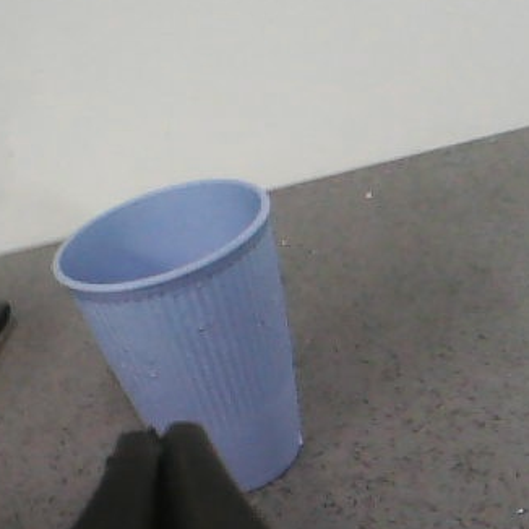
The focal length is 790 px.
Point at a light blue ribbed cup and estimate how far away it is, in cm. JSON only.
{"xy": [169, 275], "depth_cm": 25.1}
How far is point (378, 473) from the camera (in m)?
0.30
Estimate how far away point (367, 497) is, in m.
0.29
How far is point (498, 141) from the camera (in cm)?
51.7
